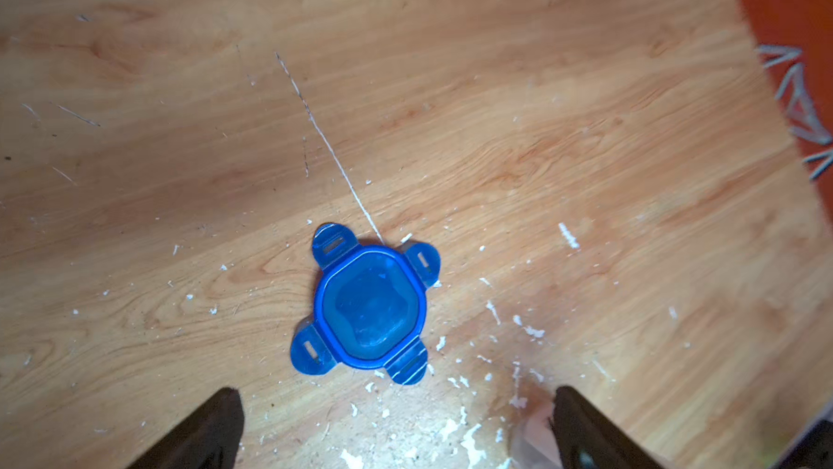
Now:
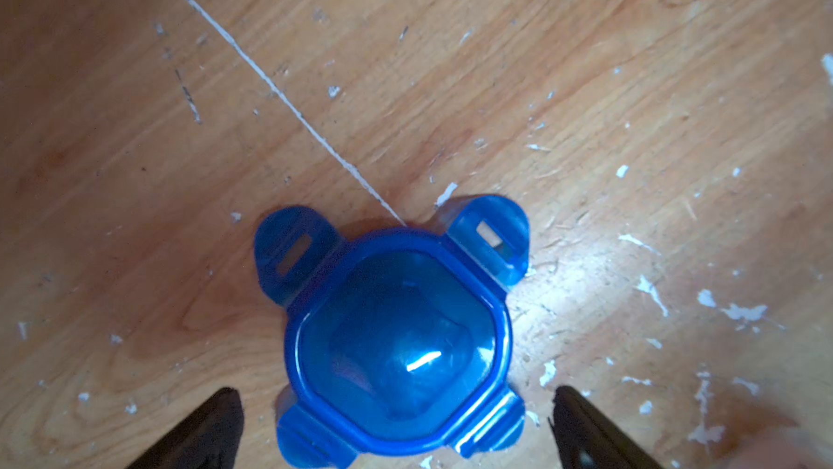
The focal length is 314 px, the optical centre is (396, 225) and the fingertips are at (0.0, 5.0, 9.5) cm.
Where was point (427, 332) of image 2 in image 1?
[387, 300]
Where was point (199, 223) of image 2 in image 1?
[290, 220]
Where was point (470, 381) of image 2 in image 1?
[403, 331]
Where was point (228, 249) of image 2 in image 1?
[300, 236]
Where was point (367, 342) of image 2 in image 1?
[358, 296]
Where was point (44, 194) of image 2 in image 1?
[223, 187]
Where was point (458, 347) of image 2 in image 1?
[400, 312]
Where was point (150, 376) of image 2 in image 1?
[232, 293]
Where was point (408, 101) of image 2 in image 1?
[398, 194]
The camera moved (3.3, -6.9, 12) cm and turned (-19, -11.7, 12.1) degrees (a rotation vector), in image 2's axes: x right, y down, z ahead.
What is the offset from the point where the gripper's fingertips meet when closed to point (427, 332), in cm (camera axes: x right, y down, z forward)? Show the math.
Same point in image 1: (387, 300)
Lens distortion: small
With the camera's turn undone = (387, 300) rotated by (19, 11.7, -12.1) degrees = (456, 189)
Parallax in y = 189 - 332 = -143 px
Pixels from centre = 189 - 225 = -36 px
Depth = (focal length * move down - pixels from centre * move ahead) / parallax = (314 * (-6.9) - (-36) * 12) / (-143) = (-2166.6 - (-432)) / (-143) = -1734.6 / (-143) = 12.1 cm
Right of the camera ~ 1.2 cm
Down from the camera ~ 3.9 cm
Offset = (right, down, depth) - fingertips = (1.2, 3.9, 12.1) - (0.0, 5.0, 9.5) = (1.2, -1.1, 2.6) cm
If I closed now, would that point be between the fingertips? no
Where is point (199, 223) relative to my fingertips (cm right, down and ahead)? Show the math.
Same point in image 1: (290, 220)
Lens distortion: small
With the camera's turn undone = (290, 220) rotated by (19, 11.7, -12.1) degrees = (344, 131)
Parallax in x = 344 - 199 = 145 px
Pixels from centre = 344 - 396 = -52 px
Depth = (focal length * move right - pixels from centre * move ahead) / parallax = (314 * 3.3 - (-52) * 12) / 145 = (1036.2 - (-624)) / 145 = 1660.2 / 145 = 11.4 cm
Right of the camera = (x - centre x) * depth / focal length = (199 - 396) * 11.4 / 314 = -7.2 cm
Down from the camera = (y - centre y) * depth / focal length = (223 - 225) * 11.4 / 314 = -0.1 cm
Offset = (right, down, depth) - fingertips = (-7.2, -0.1, 11.4) - (0.0, 5.0, 9.5) = (-7.2, -5.1, 1.9) cm
If I closed now, would that point be between the fingertips? no
